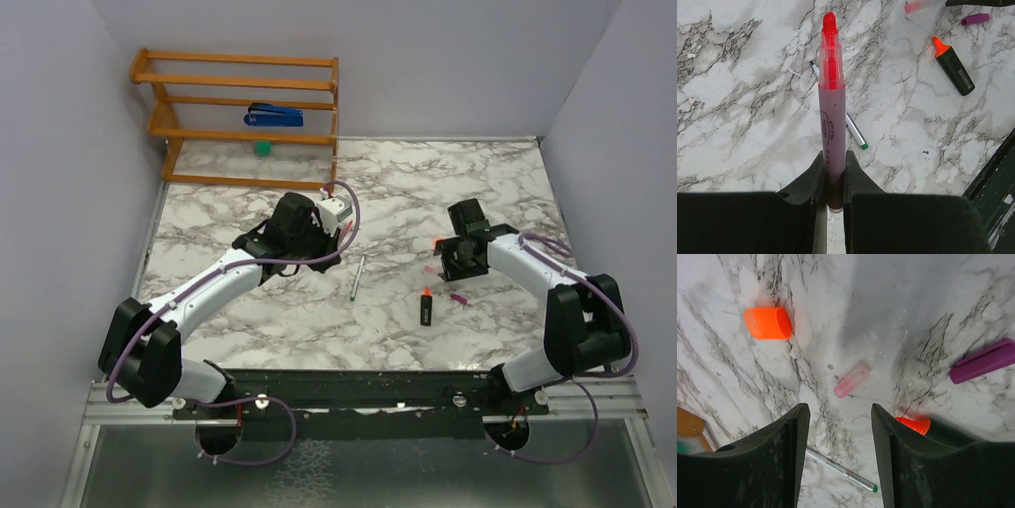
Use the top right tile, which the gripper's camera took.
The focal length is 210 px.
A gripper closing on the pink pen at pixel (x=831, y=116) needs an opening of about 1.1 cm.
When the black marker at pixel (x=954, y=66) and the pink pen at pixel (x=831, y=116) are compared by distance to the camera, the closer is the pink pen.
